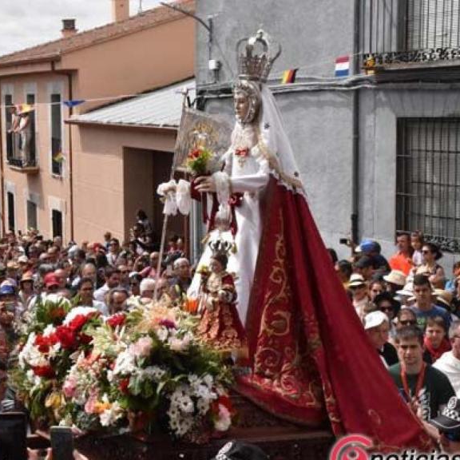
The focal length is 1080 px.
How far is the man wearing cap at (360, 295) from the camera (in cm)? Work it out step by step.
Edges: (352, 274), (366, 313)
Physical span ≈ 34.8 cm
Span in pixels = √((366 - 352)² + (313 - 274)²) = 41 px
Depth = focal length × physical span / span in pixels = 1080 × 34.8 / 41 = 916.7 cm
